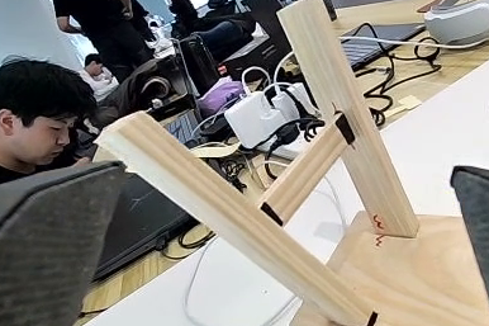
Does the wooden bar @ (x=136, y=140) measure less than 0.04 m from side to side? True or false?
Answer: true
Depth of the wooden bar @ (x=136, y=140) from the viewer in meters?
Answer: 0.170 m
